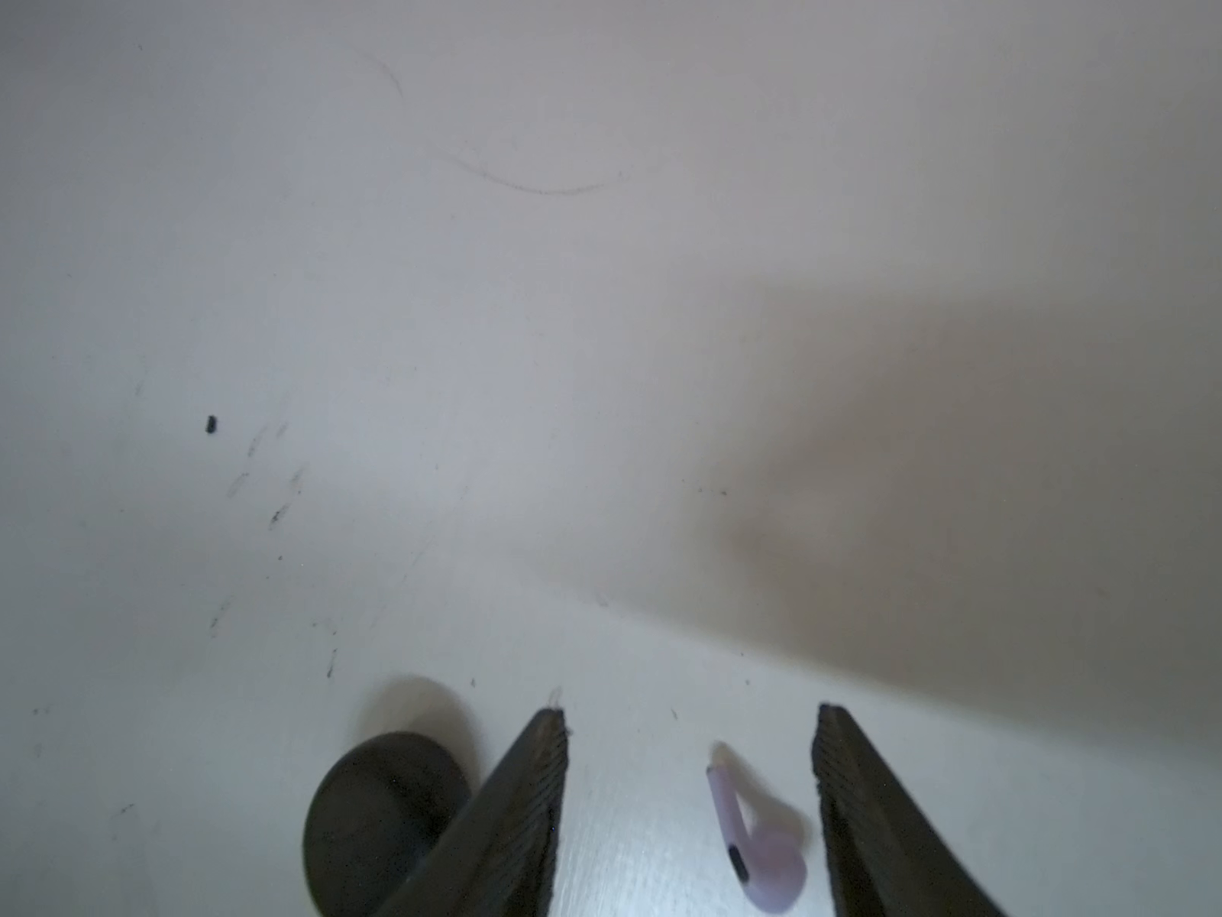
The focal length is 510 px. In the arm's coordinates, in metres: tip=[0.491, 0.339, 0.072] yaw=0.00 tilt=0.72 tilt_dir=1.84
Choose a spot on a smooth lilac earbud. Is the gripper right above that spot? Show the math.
Smooth lilac earbud: pixel (764, 854)
Going straight down, the gripper lands at: (726, 680)
Offset right in the picture ≈ 0.009 m
Offset up in the picture ≈ -0.041 m
Picture right, in the arm's axes = (cos(yaw), sin(yaw)) = (cos(0.00), sin(0.00)) = (1.000, 0.000)
Picture up, in the arm's axes = (-sin(yaw), cos(yaw)) = (0.000, 1.000)
Move = offset right · picture right + offset up · picture up = 0.009 · (1.000, 0.000) + (-0.041) · (0.000, 1.000) = (0.009, -0.041) m
Target = tip + move = (0.491, 0.339) + (0.009, -0.041) = (0.500, 0.298) m
Length of the move = √(0.009² + (-0.041)²) = 0.042 m
Lined up (within 0.02 m)? 0.042 ≥ 0.02, so no
